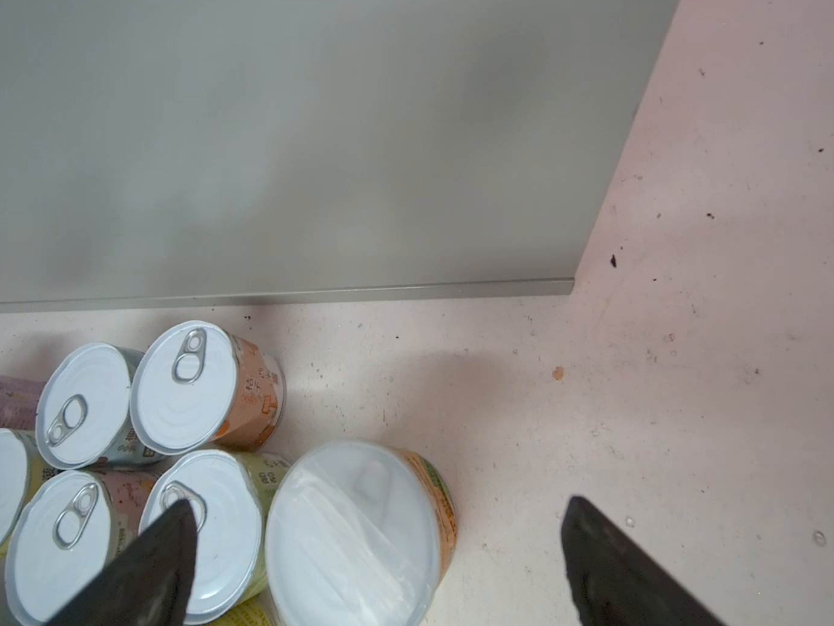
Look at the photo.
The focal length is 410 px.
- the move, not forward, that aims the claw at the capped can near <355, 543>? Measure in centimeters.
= left by 0.5, down by 7.5
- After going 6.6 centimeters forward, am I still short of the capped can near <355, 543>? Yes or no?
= no
